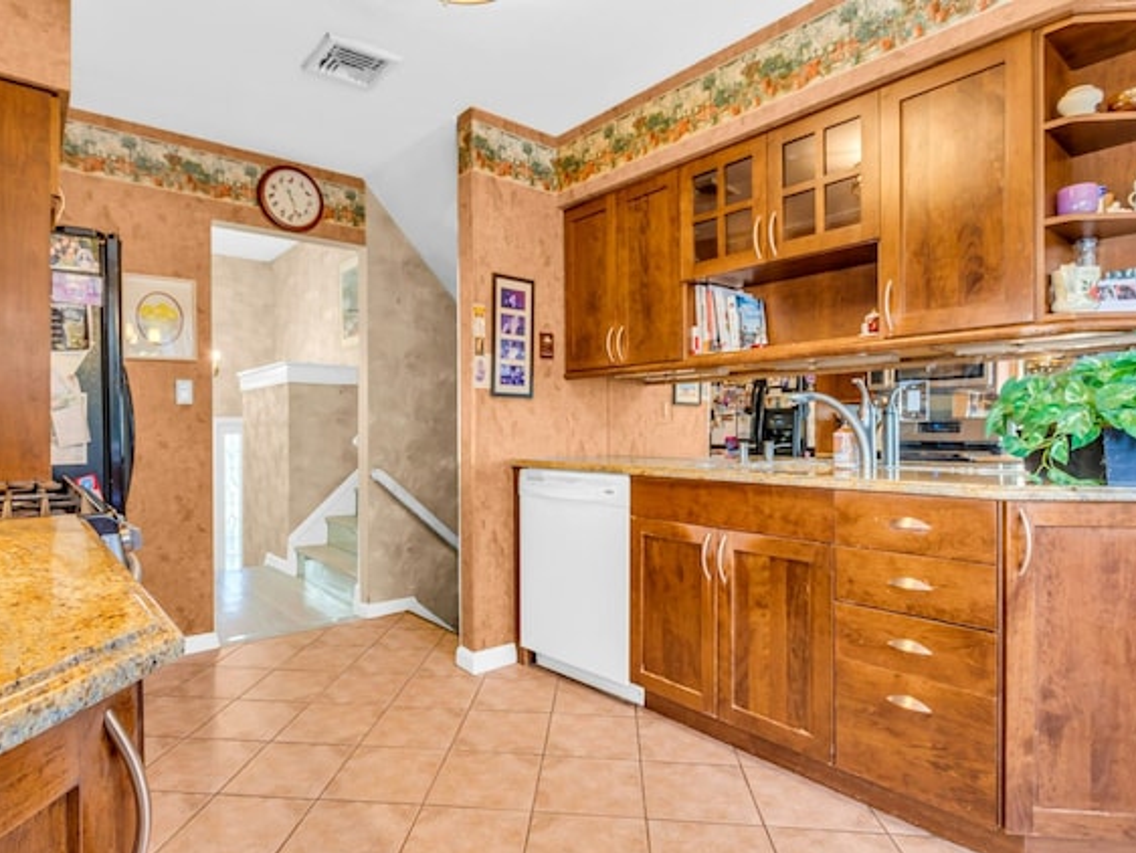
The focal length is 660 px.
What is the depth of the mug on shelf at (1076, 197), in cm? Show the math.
Edges: (1055, 200), (1104, 196)
Physical size ≈ 13.0 cm
Apparent size = √((1104 - 1055)² + (200 - 196)²) = 49 px
Depth = focal length · physical size / apparent size = 660 · 13.0 / 49 = 175.1 cm
